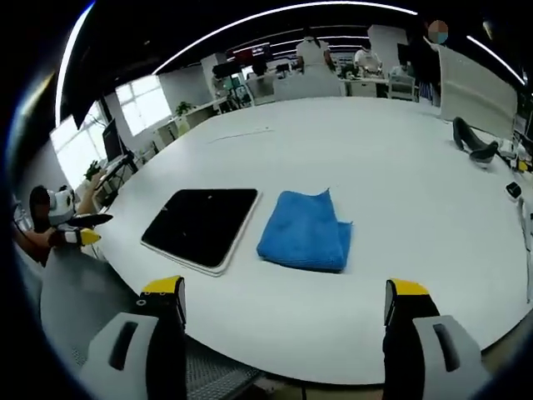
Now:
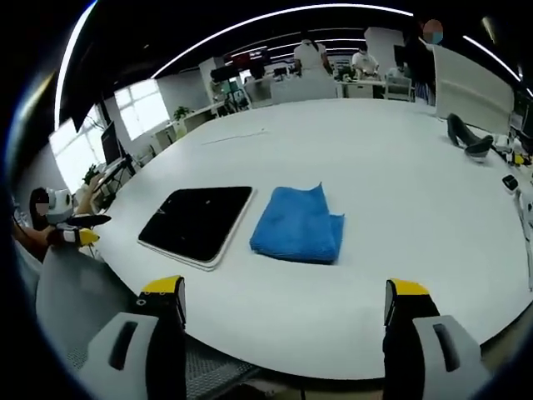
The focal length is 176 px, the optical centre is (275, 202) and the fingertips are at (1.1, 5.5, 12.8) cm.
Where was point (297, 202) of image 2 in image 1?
[304, 208]
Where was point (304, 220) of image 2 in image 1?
[312, 226]
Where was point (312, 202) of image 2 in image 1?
[319, 206]
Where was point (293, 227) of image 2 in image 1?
[300, 233]
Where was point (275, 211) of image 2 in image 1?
[282, 216]
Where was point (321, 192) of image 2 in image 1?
[329, 198]
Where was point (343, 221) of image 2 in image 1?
[351, 229]
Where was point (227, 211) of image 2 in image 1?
[232, 214]
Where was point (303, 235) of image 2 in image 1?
[311, 242]
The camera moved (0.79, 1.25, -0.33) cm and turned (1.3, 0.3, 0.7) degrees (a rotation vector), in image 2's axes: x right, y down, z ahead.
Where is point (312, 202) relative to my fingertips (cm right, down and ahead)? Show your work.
In image 1: (319, 206)
Lens distortion: small
Without the rotation = (319, 206) rotated by (-1.3, -0.3, -0.7) degrees = (318, 209)
Parallax in y = 209 - 202 = 7 px, too small to triangulate
Depth by eye ~ 23.8 cm
Right of the camera = (x - centre x) * depth / focal length = (312 - 275) * 23.8 / 176 = 5.0 cm
Down from the camera = (y - centre y) * depth / focal length = (202 - 202) * 23.8 / 176 = 0.0 cm
Offset = (right, down, depth) - fingertips = (5.0, 0.0, 23.8) - (1.1, 5.5, 12.8) = (3.9, -5.5, 11.0) cm
Between the fingers? no
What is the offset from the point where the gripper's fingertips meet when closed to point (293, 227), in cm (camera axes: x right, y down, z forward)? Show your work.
In image 1: (300, 233)
Lens distortion: too large to triangulate
Depth by eye ~ 21.1 cm
Right of the camera = (x - centre x) * depth / focal length = (293 - 275) * 21.1 / 176 = 2.2 cm
Down from the camera = (y - centre y) * depth / focal length = (227 - 202) * 21.1 / 176 = 3.0 cm
Offset = (right, down, depth) - fingertips = (2.2, 3.0, 21.1) - (1.1, 5.5, 12.8) = (1.1, -2.5, 8.3) cm
Between the fingers? no
